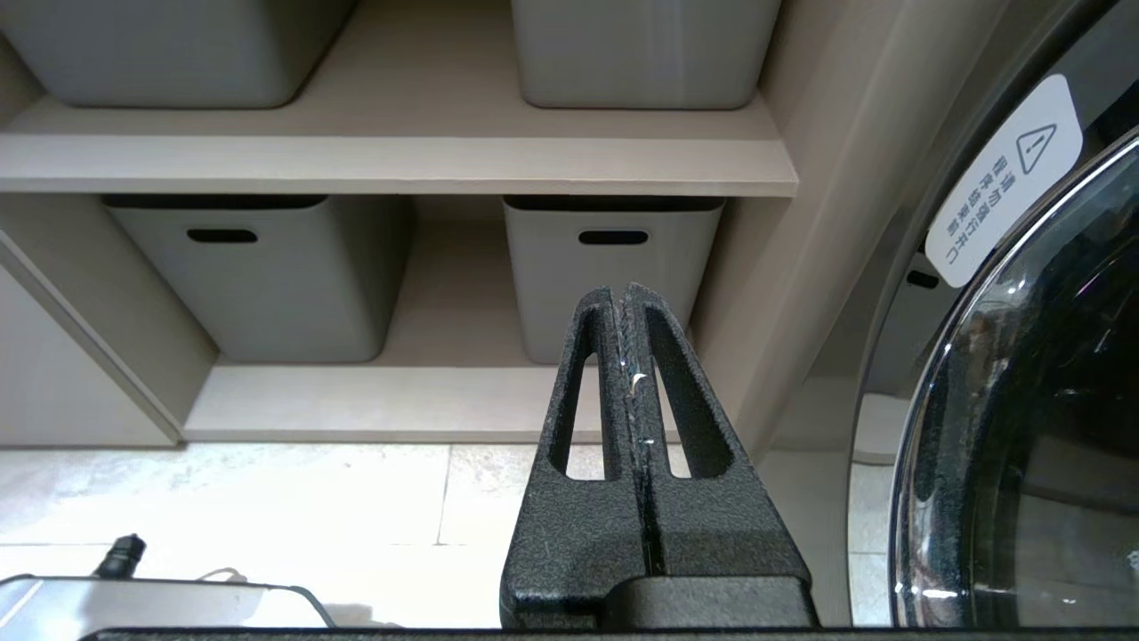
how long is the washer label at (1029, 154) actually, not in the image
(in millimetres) 95 millimetres.
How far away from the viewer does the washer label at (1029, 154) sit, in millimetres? 244 millimetres.
